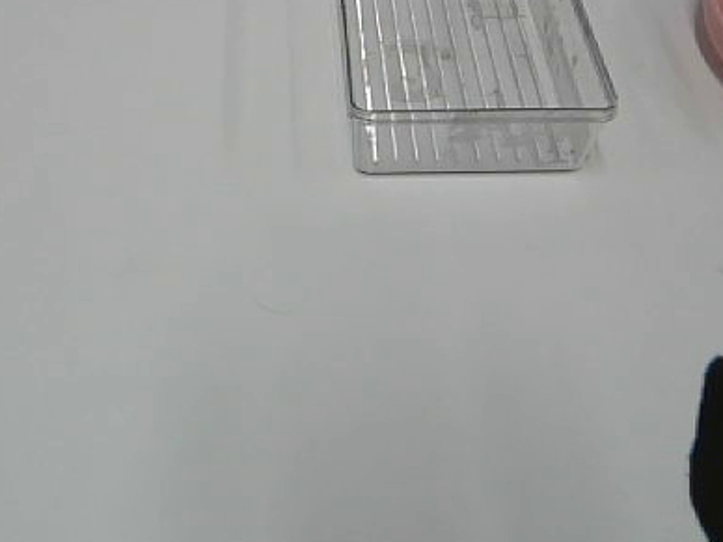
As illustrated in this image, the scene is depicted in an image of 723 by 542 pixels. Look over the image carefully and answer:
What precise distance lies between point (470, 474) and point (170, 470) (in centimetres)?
11.9

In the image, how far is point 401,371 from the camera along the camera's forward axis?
0.404 m

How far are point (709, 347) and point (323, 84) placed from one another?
239mm

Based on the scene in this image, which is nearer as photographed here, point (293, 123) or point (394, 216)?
point (394, 216)

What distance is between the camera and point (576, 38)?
0.488m

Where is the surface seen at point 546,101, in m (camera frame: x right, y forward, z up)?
(0.103, 0.511, 0.095)

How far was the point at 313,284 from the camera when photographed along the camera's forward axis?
42.8 centimetres

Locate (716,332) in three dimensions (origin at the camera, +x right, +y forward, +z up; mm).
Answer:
(160, 427, -27)

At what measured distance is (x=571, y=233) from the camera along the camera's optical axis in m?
0.456

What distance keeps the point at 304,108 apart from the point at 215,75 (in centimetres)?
5.7

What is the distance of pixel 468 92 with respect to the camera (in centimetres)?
51.2

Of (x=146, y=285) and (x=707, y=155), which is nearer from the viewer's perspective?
(x=146, y=285)

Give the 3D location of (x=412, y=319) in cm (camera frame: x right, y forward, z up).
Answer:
(2.3, 42.1, -2.2)

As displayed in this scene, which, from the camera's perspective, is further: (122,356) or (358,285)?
(358,285)

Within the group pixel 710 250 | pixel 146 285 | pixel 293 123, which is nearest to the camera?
pixel 146 285

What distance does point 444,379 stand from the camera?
40.4cm

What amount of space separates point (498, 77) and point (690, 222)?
5.23 inches

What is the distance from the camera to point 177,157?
1.537 feet

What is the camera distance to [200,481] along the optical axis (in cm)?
37.0

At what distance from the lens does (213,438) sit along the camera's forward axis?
0.380 meters

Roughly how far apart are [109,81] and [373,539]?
28.6 centimetres

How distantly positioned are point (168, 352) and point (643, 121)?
286 millimetres

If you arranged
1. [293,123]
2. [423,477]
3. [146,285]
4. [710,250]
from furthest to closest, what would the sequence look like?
[293,123], [710,250], [146,285], [423,477]
